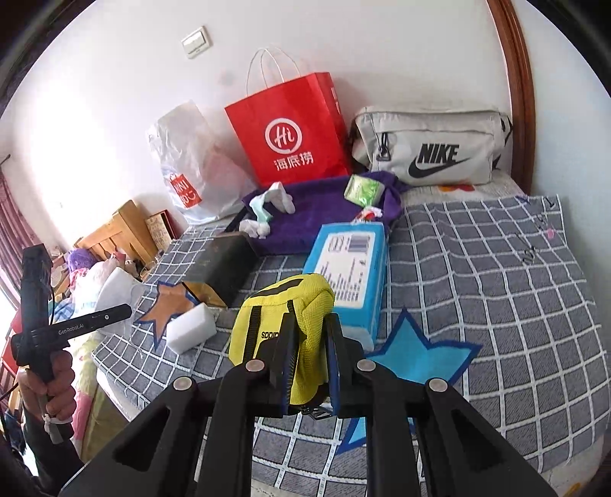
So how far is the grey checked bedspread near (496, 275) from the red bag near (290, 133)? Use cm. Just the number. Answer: 46.5
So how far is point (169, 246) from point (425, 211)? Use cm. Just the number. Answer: 64.2
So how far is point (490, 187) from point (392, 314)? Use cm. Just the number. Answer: 38.7
